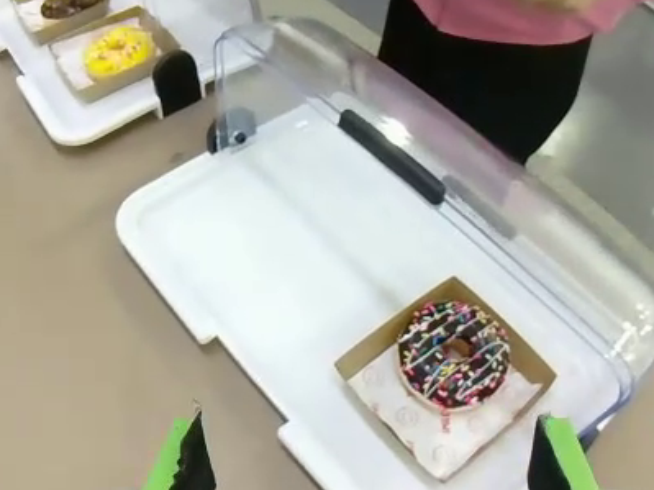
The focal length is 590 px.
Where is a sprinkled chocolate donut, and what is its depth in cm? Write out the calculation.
Pixel: (453, 351)
Edge pixels: (399, 356), (508, 356)
Span in the image = 508 - 399 = 109 px
Physical span ≈ 9.4 cm
Distance = focal length · physical span / span in the image = 590 · 9.4 / 109 = 50.9 cm
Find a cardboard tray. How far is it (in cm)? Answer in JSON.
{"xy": [89, 94], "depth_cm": 63.8}
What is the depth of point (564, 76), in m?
0.91
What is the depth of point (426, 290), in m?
0.56
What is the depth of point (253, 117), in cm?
59.1
